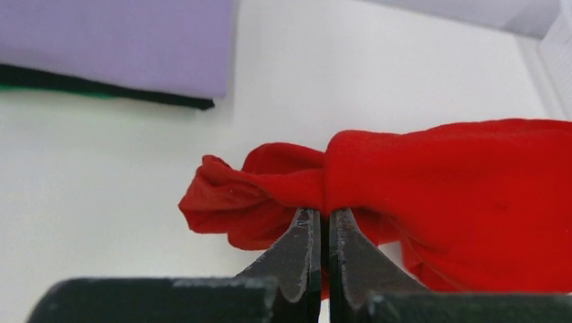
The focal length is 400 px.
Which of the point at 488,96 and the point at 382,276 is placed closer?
the point at 382,276

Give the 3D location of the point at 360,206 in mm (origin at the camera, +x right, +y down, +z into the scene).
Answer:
(27, 16, 142)

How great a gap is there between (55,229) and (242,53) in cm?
31.7

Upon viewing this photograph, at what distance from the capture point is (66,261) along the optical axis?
16.43 inches

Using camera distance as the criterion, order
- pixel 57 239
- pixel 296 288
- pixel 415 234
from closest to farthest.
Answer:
pixel 296 288 < pixel 415 234 < pixel 57 239

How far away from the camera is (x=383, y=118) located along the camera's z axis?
578 millimetres

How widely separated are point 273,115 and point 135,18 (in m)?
0.198

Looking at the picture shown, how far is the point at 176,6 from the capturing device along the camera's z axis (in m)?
0.458

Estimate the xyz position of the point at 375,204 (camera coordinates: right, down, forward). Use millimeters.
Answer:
(33, 16, 144)

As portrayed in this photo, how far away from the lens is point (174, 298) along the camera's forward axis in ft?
0.114

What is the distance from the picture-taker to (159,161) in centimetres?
47.9

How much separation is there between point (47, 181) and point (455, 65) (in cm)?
61.8

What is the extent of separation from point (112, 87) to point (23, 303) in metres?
0.225

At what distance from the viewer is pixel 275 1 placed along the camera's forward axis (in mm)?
625

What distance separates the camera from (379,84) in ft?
1.983

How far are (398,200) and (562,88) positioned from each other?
71.6 centimetres

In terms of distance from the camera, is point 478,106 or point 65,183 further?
point 478,106

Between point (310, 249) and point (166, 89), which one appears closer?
point (310, 249)

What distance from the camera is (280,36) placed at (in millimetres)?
599

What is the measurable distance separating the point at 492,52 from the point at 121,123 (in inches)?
25.13

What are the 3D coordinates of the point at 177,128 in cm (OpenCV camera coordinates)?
(-13.1, -4.1, 50.2)

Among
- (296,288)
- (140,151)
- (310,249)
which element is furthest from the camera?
(140,151)

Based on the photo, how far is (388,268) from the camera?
8.1 centimetres
